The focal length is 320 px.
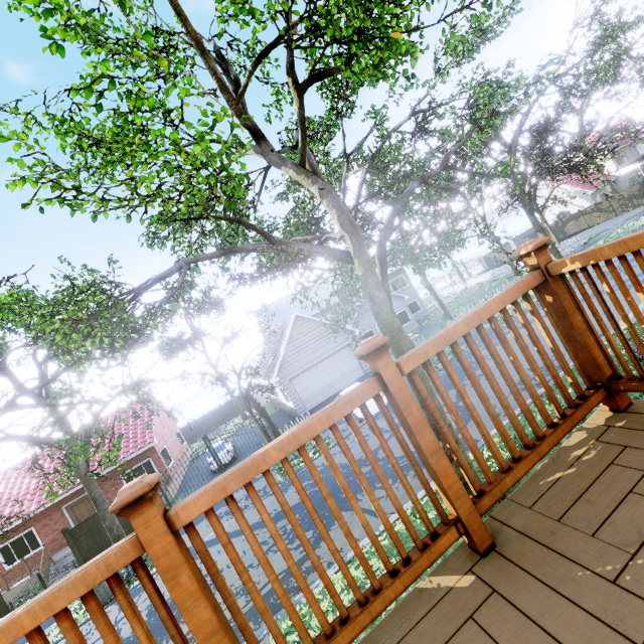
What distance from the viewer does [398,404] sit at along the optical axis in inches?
57.9

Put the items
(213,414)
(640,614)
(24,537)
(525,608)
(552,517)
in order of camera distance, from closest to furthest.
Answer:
(640,614)
(525,608)
(552,517)
(24,537)
(213,414)

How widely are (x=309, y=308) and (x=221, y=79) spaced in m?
24.2

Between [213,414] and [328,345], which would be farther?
[213,414]

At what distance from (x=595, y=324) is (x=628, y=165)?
41926mm

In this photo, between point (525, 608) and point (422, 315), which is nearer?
point (525, 608)

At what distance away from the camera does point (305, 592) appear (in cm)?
127

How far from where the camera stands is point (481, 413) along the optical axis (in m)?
11.0

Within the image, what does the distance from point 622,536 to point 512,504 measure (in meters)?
0.46

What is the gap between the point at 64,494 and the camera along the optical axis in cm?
1941

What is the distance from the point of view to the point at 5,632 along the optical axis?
3.28ft

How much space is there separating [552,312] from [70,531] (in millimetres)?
21364

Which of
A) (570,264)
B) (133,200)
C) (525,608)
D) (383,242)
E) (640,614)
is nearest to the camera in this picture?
(640,614)

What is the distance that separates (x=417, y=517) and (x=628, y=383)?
756cm

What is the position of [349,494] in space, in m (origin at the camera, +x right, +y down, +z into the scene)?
(0.12, 0.74, 1.38)

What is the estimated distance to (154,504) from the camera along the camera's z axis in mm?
1153

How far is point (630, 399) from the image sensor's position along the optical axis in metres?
1.87

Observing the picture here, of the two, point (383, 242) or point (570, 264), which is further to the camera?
point (383, 242)

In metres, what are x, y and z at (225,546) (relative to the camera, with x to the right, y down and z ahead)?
(-0.36, 0.85, 1.22)

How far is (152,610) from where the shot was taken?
33.3 ft

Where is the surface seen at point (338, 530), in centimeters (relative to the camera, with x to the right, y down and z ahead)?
(47, 586, 903)

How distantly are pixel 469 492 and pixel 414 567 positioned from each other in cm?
687

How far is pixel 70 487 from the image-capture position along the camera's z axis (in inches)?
766
